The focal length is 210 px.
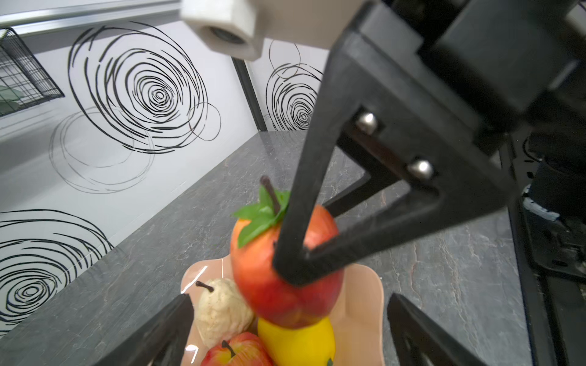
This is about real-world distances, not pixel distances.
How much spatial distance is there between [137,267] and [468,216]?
0.530m

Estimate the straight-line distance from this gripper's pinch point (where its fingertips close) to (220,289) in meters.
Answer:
0.135

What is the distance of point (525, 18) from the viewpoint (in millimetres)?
47

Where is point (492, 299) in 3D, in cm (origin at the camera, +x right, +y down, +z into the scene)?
(20.9, 11.0, 21.2)

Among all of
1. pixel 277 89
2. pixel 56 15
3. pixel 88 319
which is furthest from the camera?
pixel 277 89

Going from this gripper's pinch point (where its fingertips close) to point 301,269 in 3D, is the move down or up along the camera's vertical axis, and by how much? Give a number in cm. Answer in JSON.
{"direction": "up", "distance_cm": 2.0}

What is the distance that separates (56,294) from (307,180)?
701 mm

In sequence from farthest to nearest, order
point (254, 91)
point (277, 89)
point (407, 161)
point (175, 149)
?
point (254, 91) > point (277, 89) > point (175, 149) > point (407, 161)

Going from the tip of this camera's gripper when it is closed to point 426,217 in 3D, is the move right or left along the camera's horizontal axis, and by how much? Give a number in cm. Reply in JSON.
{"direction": "right", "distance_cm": 4.4}

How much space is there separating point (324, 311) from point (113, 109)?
2.183 ft

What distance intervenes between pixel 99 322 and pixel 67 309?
11.3cm

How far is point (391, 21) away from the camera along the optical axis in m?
0.054

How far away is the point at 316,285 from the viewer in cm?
9.2

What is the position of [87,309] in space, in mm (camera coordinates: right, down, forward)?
(-369, 208, 370)

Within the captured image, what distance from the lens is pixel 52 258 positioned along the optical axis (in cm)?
45.6

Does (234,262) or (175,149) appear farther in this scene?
(175,149)

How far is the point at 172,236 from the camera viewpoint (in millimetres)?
464

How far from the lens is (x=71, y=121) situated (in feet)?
1.508

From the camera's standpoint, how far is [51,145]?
44.0 cm

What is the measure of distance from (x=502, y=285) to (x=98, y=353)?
53.0cm

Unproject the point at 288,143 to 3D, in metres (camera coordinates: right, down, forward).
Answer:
(-0.009, -0.132, 0.668)

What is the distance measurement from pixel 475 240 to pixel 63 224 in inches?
30.85

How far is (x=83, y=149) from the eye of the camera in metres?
0.479

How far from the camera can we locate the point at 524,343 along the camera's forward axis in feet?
0.598

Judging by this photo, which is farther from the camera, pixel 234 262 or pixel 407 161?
pixel 234 262

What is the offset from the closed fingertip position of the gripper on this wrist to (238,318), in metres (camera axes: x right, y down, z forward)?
(-0.054, 0.076, 0.116)
